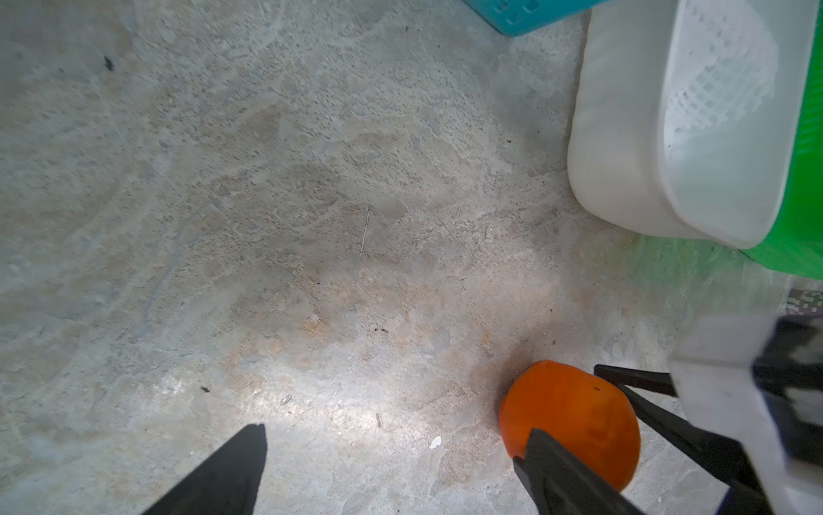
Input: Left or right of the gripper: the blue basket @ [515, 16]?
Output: Right
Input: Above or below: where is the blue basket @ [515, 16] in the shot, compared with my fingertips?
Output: Above
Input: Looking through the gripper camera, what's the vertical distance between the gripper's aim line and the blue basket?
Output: 13.3 centimeters up
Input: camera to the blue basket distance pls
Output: Around 15.7 centimeters
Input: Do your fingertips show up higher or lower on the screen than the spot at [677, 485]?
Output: Higher
